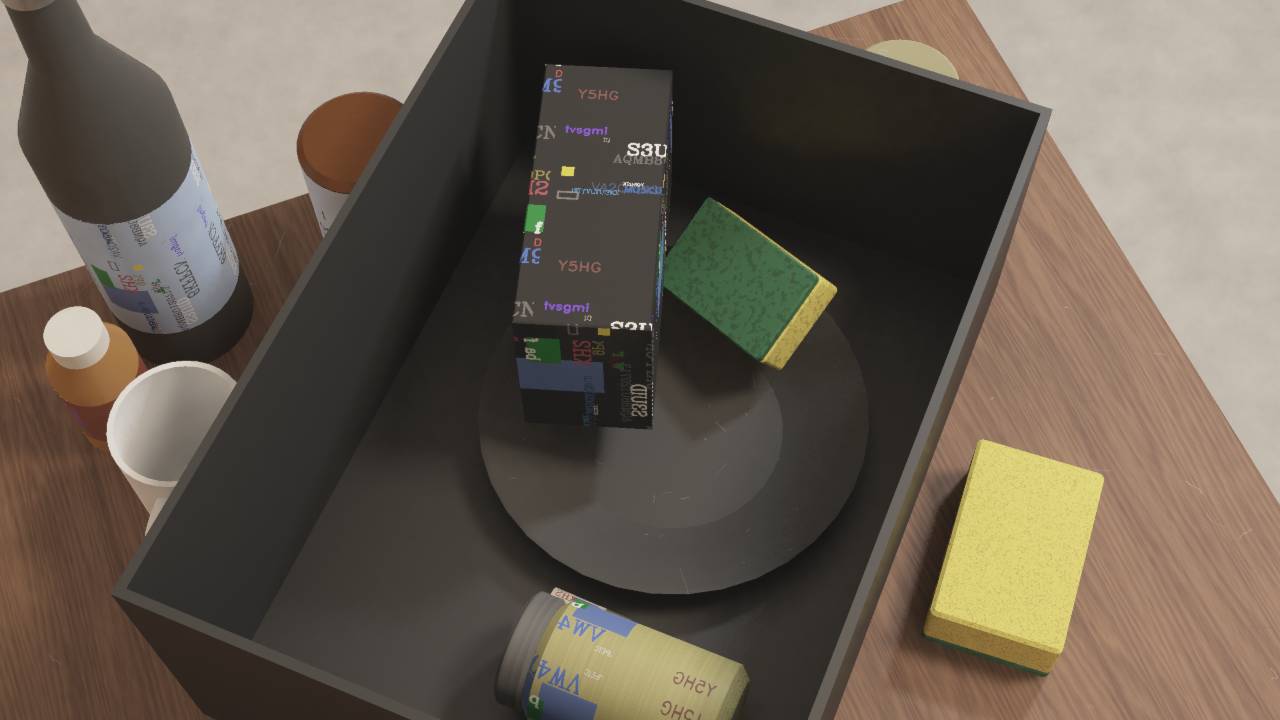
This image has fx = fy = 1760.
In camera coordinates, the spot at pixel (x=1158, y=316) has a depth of 1006mm.
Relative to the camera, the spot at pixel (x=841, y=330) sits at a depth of 1002mm.
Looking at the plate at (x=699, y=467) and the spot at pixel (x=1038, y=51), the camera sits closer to the plate at (x=699, y=467).
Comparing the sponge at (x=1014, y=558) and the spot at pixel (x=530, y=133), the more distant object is the spot at pixel (x=530, y=133).
